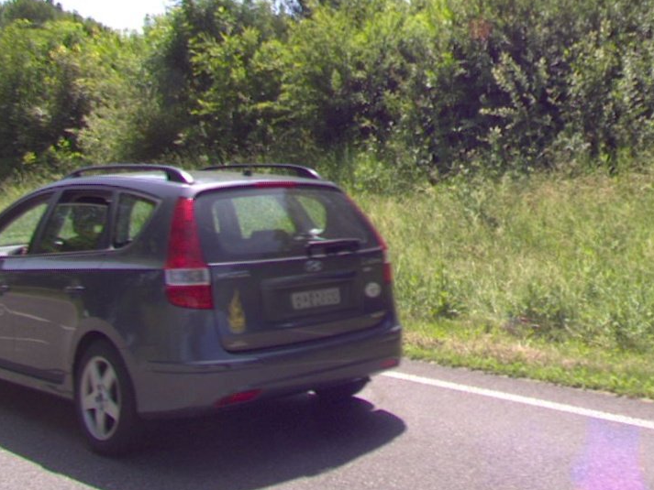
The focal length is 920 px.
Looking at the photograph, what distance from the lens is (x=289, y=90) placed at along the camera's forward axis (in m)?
20.9

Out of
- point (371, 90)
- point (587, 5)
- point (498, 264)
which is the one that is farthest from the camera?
point (371, 90)

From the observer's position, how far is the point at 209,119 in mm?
23377

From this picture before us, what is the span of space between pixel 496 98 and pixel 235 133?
8.35 metres

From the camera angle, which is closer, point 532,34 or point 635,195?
point 635,195

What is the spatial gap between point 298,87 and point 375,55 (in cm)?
191

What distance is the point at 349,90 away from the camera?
20.2m

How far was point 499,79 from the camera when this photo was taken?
15794 mm

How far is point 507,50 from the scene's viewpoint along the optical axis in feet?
55.1

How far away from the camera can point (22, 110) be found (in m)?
31.1

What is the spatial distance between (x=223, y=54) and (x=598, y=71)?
1009cm

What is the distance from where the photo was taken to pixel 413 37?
17833mm

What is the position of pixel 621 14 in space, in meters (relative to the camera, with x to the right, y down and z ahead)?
(5.70, -4.34, 16.88)

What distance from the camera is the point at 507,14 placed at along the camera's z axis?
687 inches

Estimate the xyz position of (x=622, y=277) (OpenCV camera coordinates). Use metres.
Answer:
(3.44, 0.39, 10.31)

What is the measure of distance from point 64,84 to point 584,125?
23.7m

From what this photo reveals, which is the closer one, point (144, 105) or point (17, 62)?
point (144, 105)

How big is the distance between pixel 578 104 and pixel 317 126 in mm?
6736

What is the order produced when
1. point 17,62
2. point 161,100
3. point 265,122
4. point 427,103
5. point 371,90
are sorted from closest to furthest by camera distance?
1. point 427,103
2. point 371,90
3. point 265,122
4. point 161,100
5. point 17,62

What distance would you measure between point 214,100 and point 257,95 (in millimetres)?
1099

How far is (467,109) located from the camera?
1646cm

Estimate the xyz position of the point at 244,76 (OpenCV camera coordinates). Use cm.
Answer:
(-189, -393, 2221)

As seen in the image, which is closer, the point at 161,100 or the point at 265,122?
the point at 265,122
